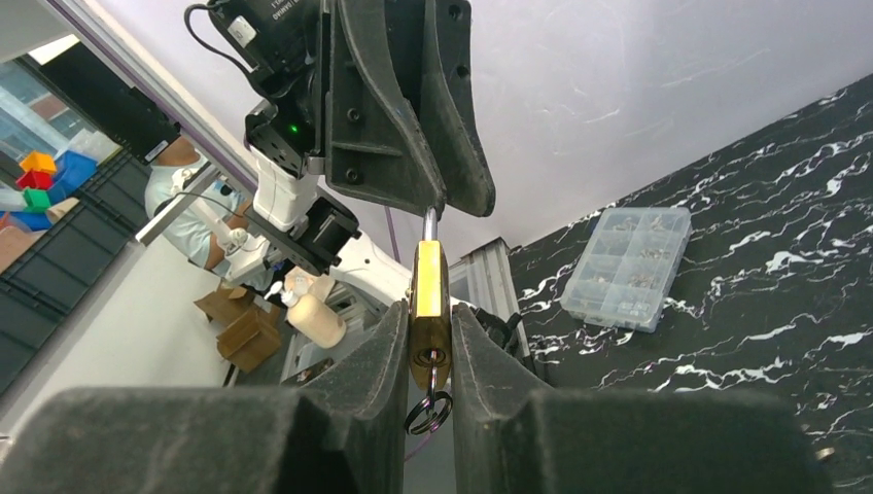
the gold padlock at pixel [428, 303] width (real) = 0.011 meters
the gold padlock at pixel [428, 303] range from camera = 0.122 meters
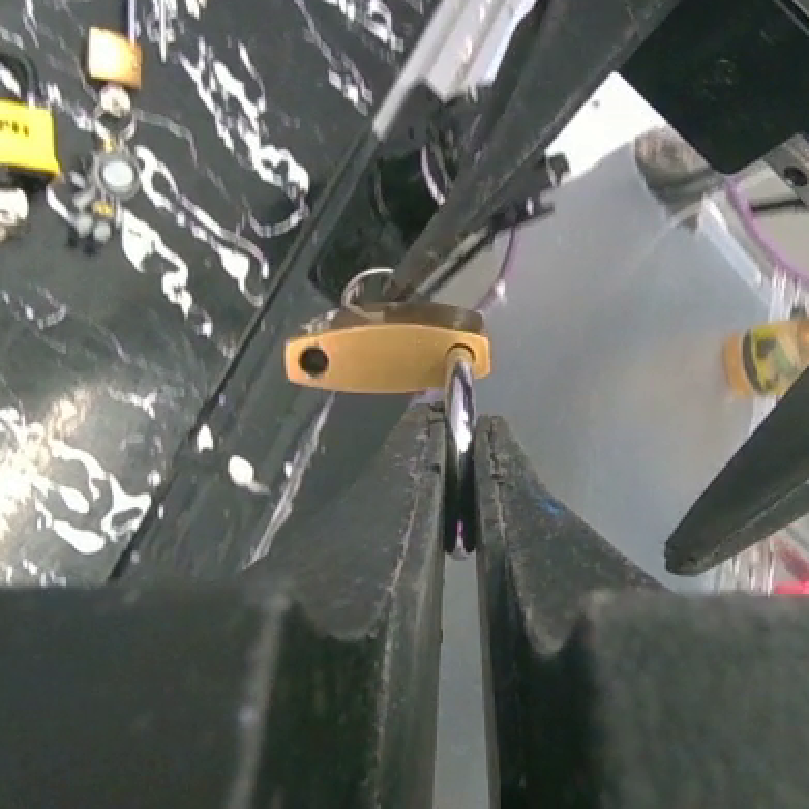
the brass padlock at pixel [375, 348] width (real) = 0.016 meters
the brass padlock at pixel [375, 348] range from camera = 0.160 meters
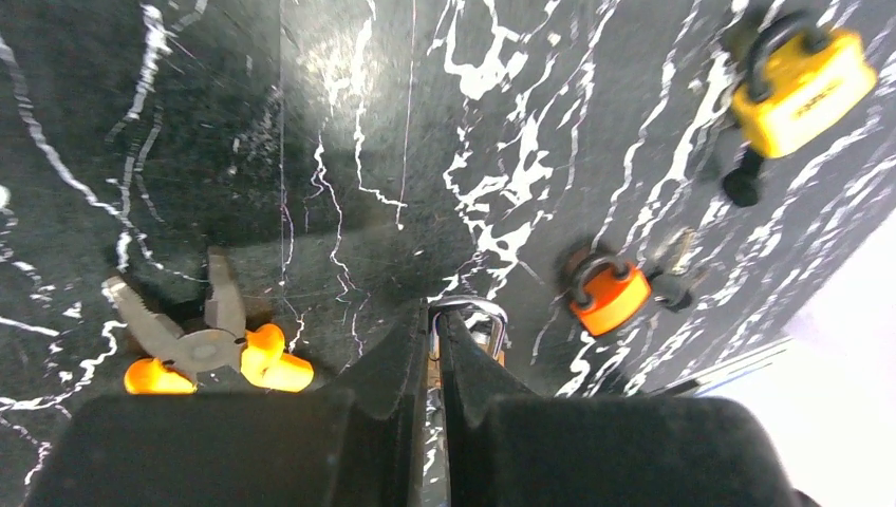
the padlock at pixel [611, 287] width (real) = 0.042 meters
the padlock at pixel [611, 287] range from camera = 0.254 meters
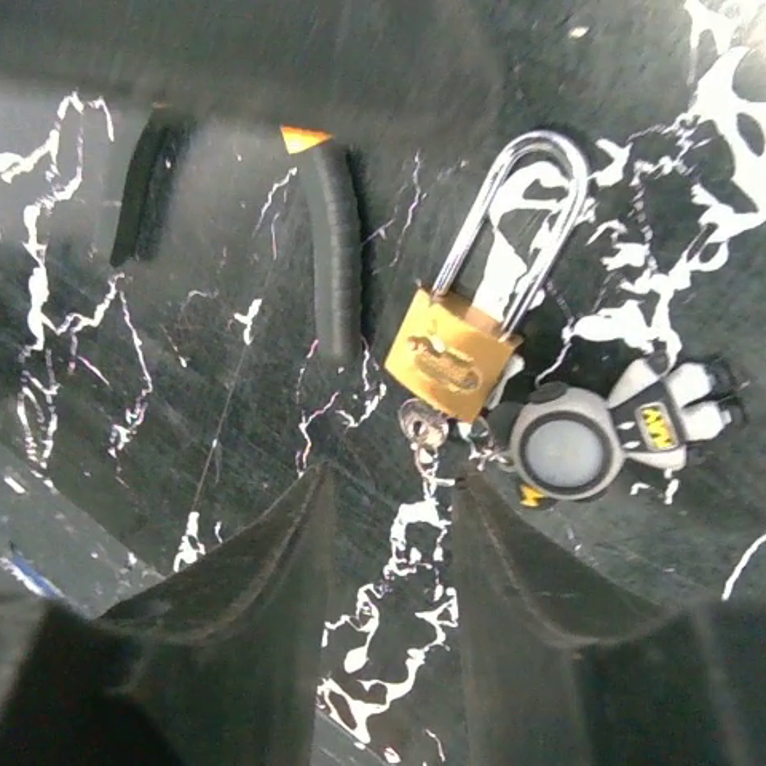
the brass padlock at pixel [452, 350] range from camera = 0.179 meters
